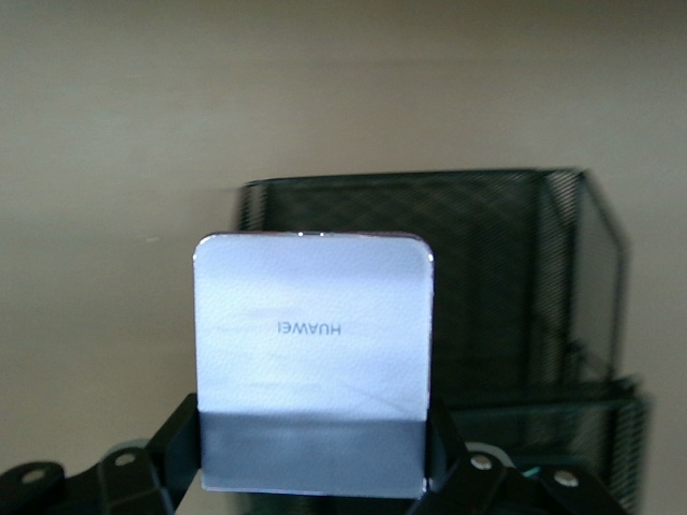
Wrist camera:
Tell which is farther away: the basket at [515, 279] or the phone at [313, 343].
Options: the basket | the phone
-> the basket
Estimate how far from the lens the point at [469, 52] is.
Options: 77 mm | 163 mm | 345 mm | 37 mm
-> 345 mm
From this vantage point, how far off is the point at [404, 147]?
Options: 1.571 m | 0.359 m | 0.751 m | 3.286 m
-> 0.359 m
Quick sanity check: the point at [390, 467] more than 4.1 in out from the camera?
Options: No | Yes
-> Yes
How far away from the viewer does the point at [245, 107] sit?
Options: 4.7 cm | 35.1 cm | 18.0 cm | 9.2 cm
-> 35.1 cm
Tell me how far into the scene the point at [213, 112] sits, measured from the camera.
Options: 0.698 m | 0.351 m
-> 0.351 m
